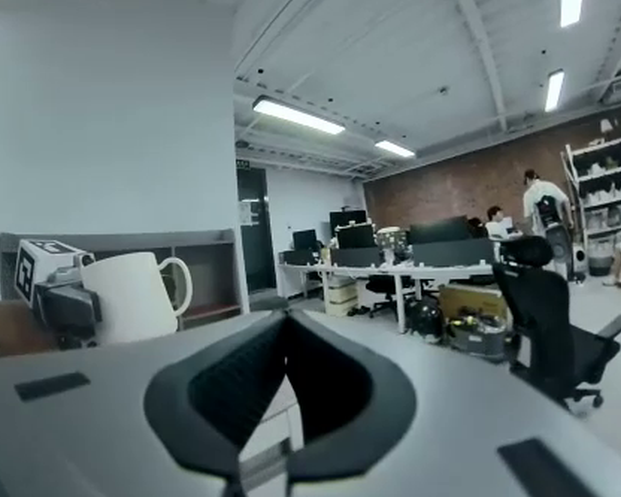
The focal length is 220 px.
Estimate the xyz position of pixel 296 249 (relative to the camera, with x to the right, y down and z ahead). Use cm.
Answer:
(-24.9, 3.1, 403.4)

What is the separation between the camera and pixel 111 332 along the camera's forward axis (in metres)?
0.142

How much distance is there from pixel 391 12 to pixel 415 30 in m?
0.494

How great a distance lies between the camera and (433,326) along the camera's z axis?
2087 millimetres

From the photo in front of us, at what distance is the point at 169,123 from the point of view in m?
0.826

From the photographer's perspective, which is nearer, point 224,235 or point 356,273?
point 224,235

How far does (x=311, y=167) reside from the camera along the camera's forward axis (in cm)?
454.1

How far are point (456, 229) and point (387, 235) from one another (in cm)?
83.5

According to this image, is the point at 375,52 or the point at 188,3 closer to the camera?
the point at 188,3

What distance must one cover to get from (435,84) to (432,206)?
291.7 centimetres

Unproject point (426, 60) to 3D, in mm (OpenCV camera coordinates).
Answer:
(1306, -1908, 1753)

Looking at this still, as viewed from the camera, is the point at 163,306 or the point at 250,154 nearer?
the point at 163,306

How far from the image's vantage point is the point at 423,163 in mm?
4551

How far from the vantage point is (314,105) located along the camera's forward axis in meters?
2.509

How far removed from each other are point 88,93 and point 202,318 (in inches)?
44.17

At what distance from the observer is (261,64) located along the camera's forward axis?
1.624 metres

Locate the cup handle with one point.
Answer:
[179,282]

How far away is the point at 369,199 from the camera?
5.708 metres
